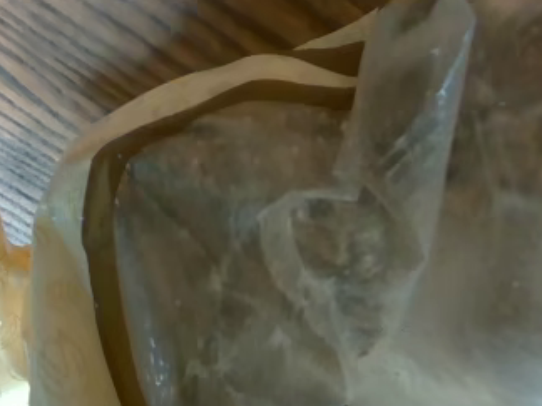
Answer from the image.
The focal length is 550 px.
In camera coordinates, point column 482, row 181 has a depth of 0.071 meters.
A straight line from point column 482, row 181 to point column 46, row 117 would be 0.105 meters long.
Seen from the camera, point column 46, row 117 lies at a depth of 0.132 meters.
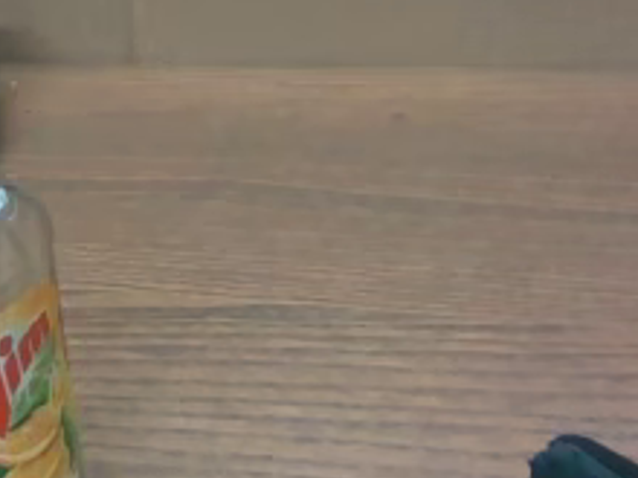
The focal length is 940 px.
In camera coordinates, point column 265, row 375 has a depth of 0.375 meters.
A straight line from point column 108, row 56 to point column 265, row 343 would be 0.313 meters long.
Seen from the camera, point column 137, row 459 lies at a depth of 0.335 meters.
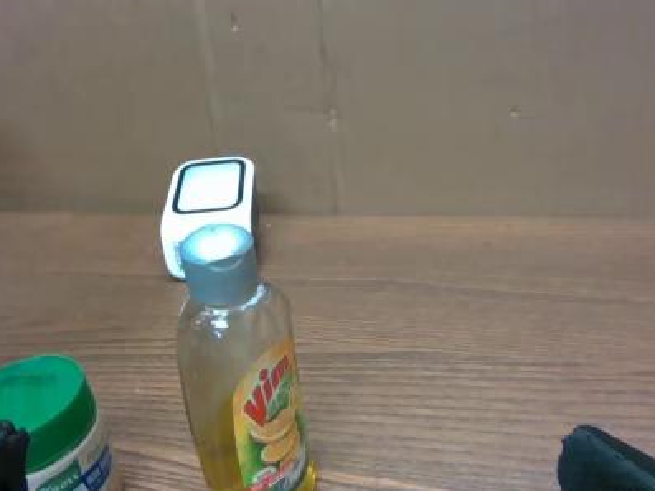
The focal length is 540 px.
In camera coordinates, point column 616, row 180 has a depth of 0.557 meters.
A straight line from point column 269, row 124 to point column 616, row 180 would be 0.375 meters long.
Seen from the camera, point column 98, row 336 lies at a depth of 0.452 meters.
